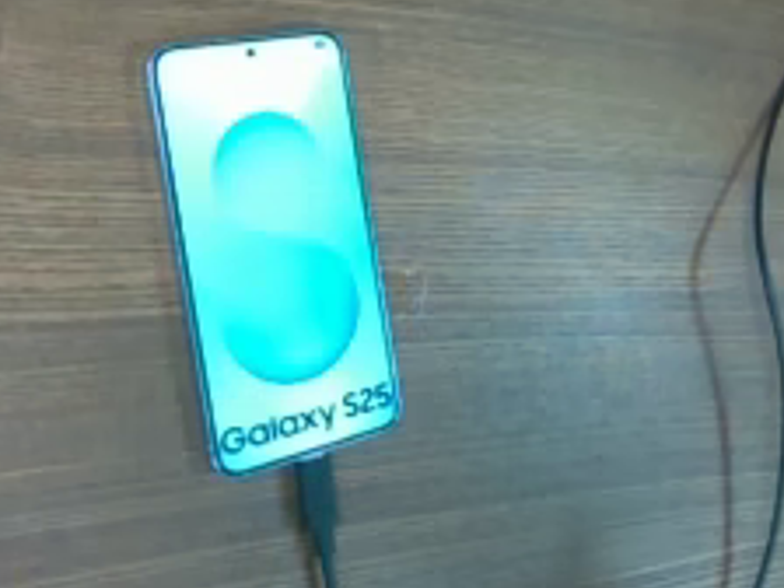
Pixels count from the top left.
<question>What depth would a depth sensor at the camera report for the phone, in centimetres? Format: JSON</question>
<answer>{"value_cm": 38.5}</answer>
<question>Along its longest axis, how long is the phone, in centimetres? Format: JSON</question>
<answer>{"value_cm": 14.3}</answer>
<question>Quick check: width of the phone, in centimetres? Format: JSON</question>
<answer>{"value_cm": 6.8}</answer>
